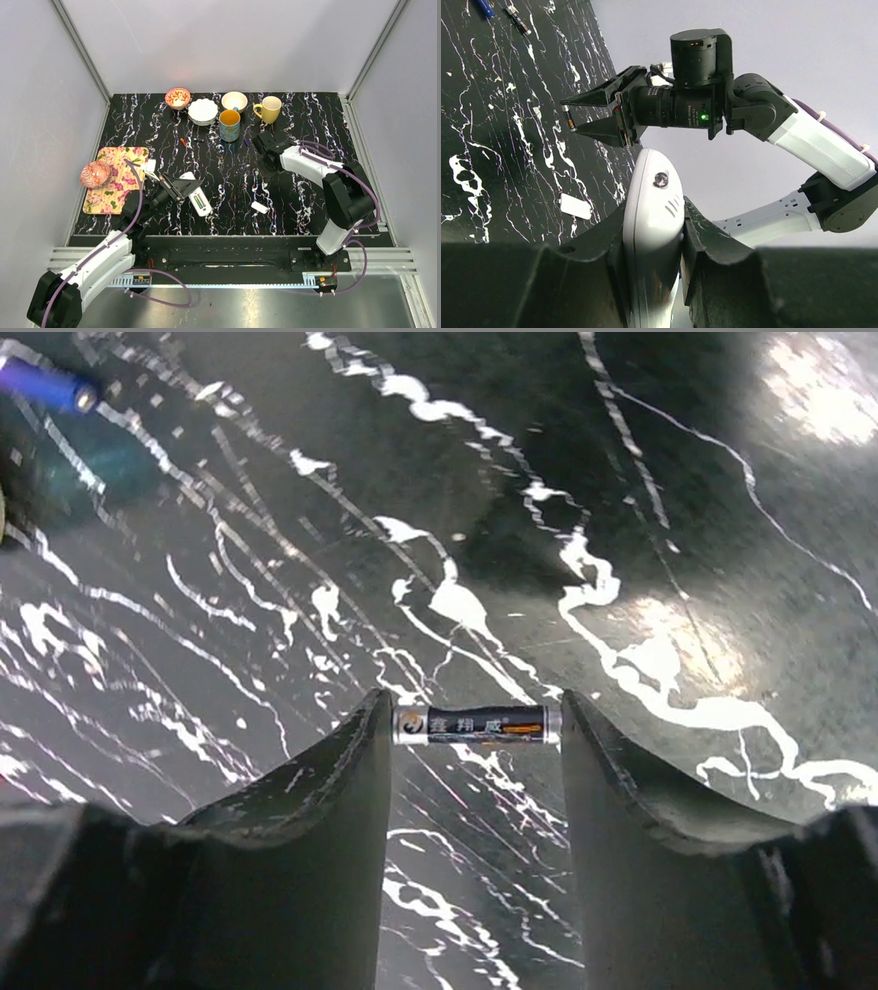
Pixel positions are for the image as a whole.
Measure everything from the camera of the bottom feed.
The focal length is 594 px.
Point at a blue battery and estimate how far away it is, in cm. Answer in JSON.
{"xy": [45, 384], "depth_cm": 18.1}
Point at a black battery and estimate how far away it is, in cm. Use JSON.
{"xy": [476, 724], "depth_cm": 15.1}
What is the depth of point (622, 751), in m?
0.103
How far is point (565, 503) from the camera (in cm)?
16.0
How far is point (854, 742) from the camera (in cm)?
17.0
